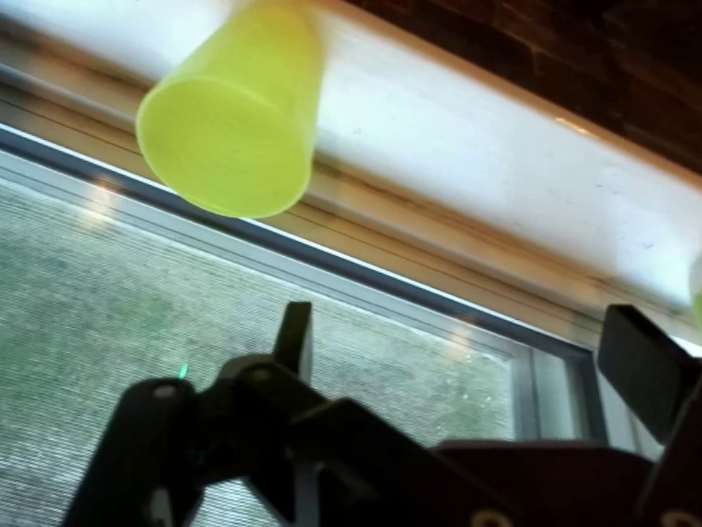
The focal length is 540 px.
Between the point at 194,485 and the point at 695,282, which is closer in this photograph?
the point at 194,485

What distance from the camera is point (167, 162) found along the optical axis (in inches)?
8.50

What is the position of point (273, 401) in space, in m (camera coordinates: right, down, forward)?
(-0.015, 0.027, 0.106)

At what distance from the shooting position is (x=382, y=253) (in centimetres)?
35.0

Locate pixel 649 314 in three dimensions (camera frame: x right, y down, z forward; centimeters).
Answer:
(21.6, 3.7, 38.8)

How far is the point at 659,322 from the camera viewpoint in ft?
1.278

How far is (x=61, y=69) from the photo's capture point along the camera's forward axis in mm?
308

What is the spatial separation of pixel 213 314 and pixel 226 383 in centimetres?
22.4

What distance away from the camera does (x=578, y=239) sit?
0.355m

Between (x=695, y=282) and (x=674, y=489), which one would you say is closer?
(x=674, y=489)

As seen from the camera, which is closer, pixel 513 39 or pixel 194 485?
pixel 194 485

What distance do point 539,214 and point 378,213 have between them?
103 millimetres

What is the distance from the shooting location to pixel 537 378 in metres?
0.393

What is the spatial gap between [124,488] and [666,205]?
0.342 m

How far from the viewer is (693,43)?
0.516 m

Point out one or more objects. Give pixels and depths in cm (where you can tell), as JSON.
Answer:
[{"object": "pale sill", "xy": [466, 138], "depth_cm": 30.9}, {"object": "cup", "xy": [228, 138]}]

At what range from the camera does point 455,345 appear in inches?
15.28

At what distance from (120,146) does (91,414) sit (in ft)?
0.503
